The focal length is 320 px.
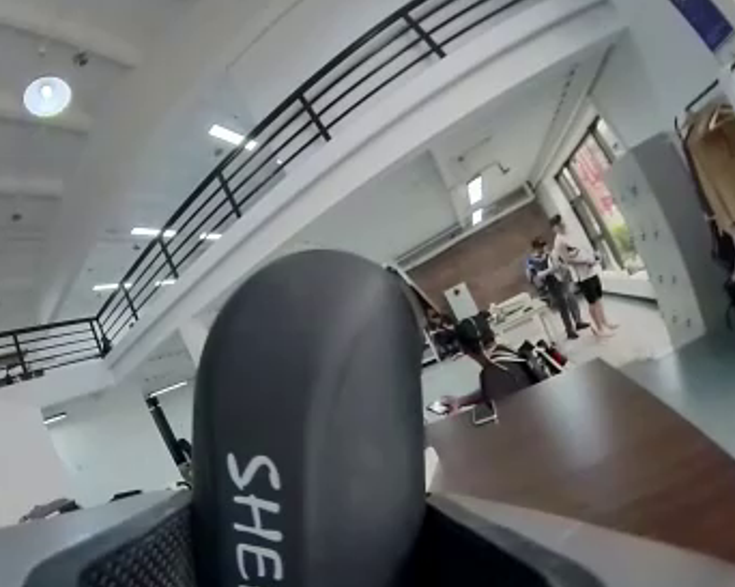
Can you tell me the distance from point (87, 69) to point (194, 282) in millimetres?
3769

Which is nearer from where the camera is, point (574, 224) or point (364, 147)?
point (364, 147)

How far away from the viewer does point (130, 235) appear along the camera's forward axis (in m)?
6.022

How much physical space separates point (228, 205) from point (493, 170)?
337.7cm

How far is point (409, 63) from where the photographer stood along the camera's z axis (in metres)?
2.745

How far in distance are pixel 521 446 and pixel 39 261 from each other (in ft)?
30.743

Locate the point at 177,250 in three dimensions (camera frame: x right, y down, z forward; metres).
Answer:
(-2.614, -0.667, 4.033)

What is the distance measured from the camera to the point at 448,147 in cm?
350.4

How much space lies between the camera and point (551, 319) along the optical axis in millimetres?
4900

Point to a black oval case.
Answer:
(304,510)

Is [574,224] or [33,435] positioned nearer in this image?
[33,435]

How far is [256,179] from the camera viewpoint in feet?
11.589

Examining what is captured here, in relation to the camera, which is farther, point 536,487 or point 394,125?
point 394,125

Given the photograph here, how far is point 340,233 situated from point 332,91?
6.028 feet

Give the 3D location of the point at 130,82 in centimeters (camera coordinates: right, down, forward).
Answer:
(-342.2, -340.0, 376.4)

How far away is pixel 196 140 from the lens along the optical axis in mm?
5117

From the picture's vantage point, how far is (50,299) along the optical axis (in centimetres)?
575.7

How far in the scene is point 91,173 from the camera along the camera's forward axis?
440.3 cm
